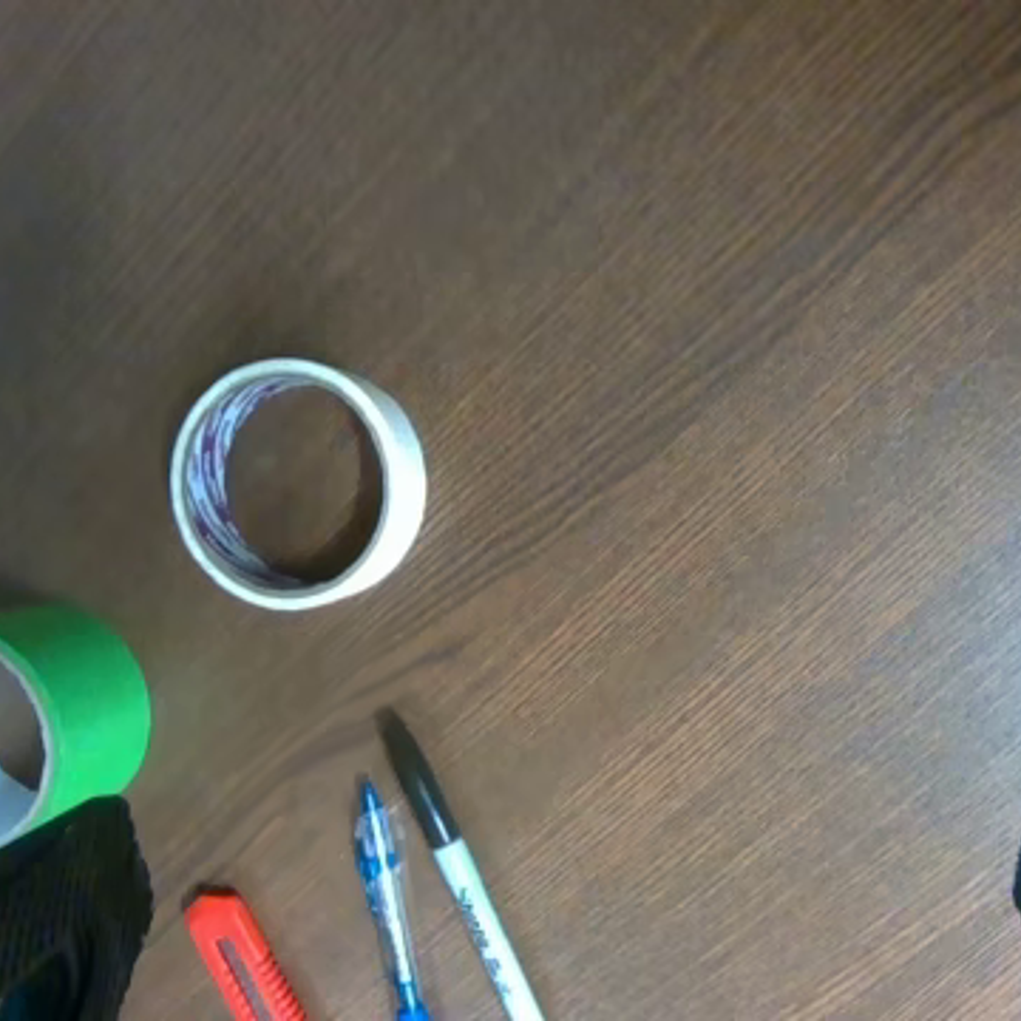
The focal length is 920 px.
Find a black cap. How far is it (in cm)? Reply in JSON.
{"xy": [418, 784], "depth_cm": 34.5}
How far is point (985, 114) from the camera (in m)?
0.306
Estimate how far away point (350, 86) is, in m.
0.344
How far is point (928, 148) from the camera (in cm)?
31.0
